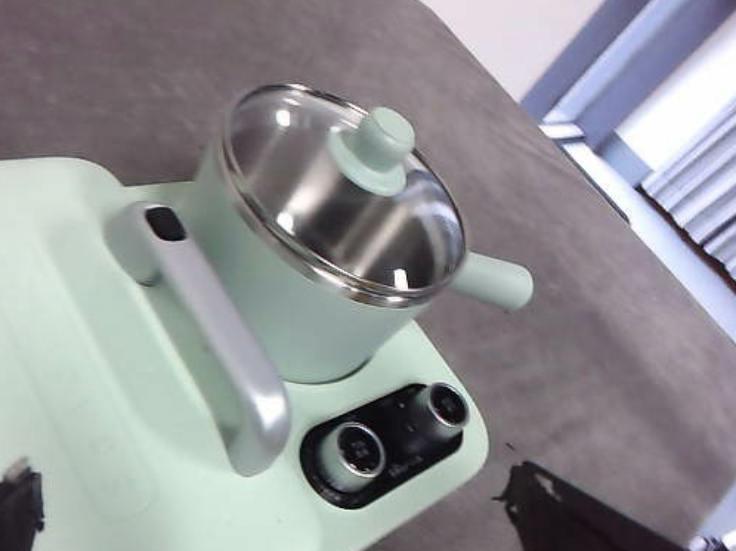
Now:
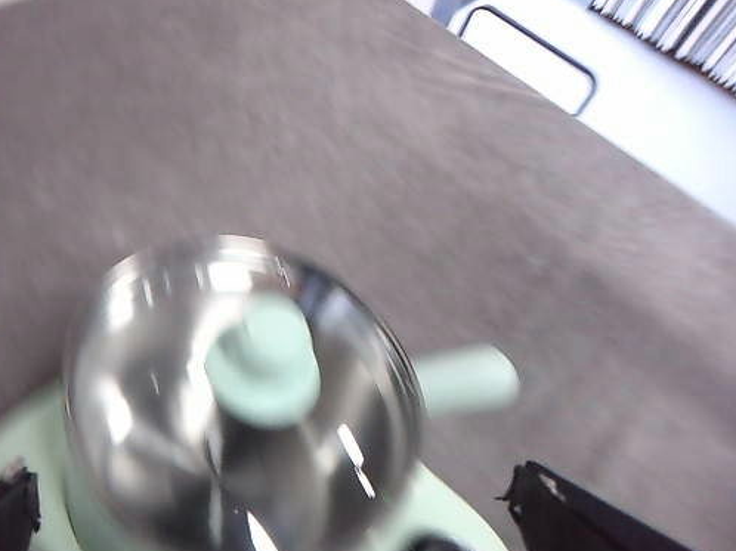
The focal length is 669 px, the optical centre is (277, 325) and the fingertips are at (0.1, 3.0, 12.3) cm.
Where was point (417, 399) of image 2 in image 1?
[461, 243]
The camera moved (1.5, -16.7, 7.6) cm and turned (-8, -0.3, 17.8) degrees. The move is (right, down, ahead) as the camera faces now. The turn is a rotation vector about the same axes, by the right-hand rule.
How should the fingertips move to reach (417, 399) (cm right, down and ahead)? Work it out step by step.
In image 1: (461, 243)
Lens distortion: small
Corrected for the turn = (461, 243) rotated by (8, 0.3, -17.8) degrees = (421, 92)
Disparity in y = 92 - 399 = -307 px
Pixels from centre = 92 - 325 = -233 px
Depth = (focal length * move down - pixels from centre * move ahead) / disparity = (669 * (-16.7) - (-233) * 7.6) / (-307) = (-11172.3 - (-1770.8)) / (-307) = -9401.5 / (-307) = 30.6 cm
Right of the camera = (x - centre x) * depth / focal length = (417 - 277) * 30.6 / 669 = 6.4 cm
Down from the camera = (y - centre y) * depth / focal length = (399 - 325) * 30.6 / 669 = 3.4 cm
Offset = (right, down, depth) - fingertips = (6.4, 3.4, 30.6) - (0.1, 3.0, 12.3) = (6.3, 0.4, 18.3) cm
Between the fingers? no
